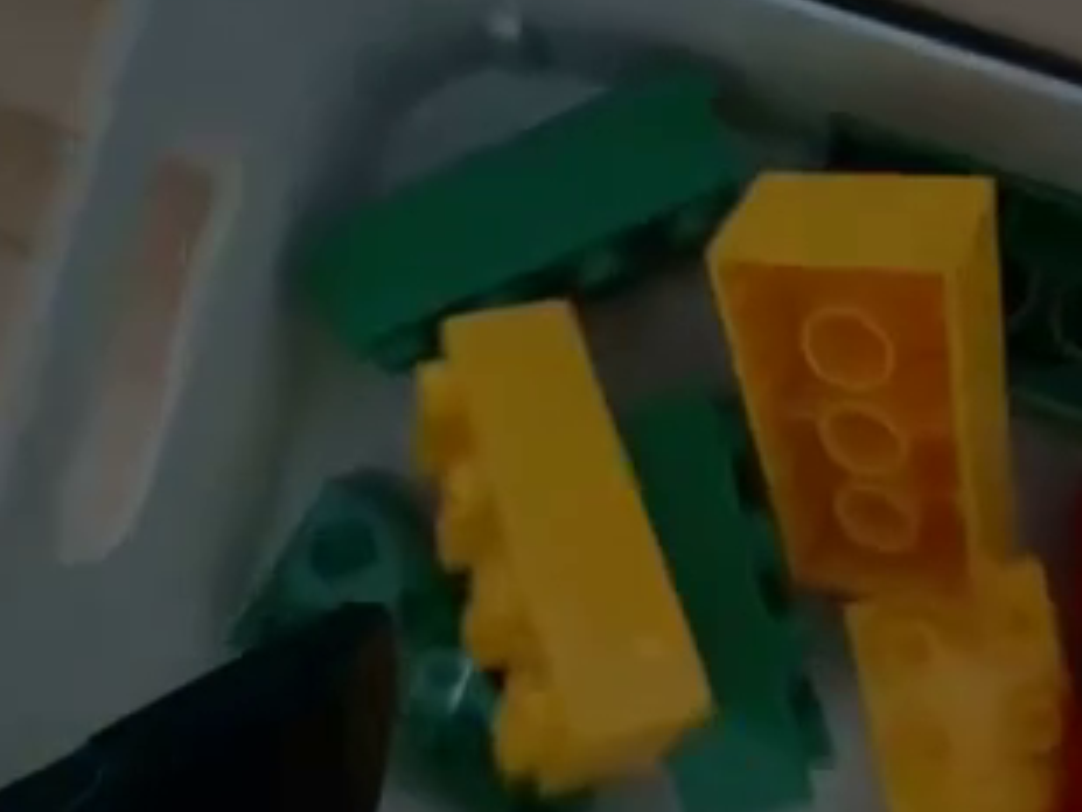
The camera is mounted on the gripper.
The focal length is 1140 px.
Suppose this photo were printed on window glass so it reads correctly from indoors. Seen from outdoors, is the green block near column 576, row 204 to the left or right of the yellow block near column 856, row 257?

right

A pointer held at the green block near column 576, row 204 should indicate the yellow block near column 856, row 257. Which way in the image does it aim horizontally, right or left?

right

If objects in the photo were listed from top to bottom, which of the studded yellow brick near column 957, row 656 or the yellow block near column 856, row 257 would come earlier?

the yellow block

